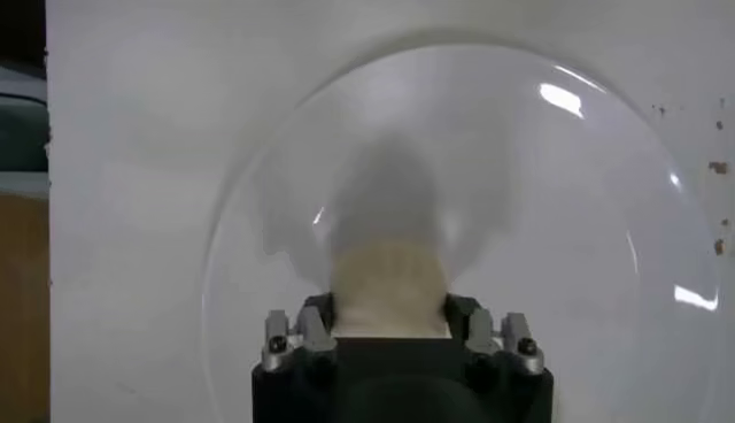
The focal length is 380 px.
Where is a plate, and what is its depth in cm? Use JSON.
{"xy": [473, 152], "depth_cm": 24.1}
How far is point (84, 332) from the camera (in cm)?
22.8
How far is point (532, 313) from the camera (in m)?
0.252
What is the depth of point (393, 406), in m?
0.123
